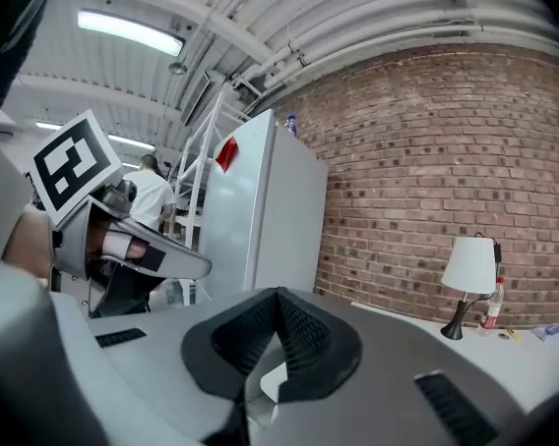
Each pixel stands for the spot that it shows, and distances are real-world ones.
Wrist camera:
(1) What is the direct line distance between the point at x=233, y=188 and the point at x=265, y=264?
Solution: 32.9 centimetres
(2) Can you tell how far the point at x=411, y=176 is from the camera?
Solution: 59.9 centimetres
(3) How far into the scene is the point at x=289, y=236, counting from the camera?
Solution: 64.2 centimetres
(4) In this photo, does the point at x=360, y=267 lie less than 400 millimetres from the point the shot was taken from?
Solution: No
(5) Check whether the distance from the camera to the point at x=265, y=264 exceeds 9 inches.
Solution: Yes
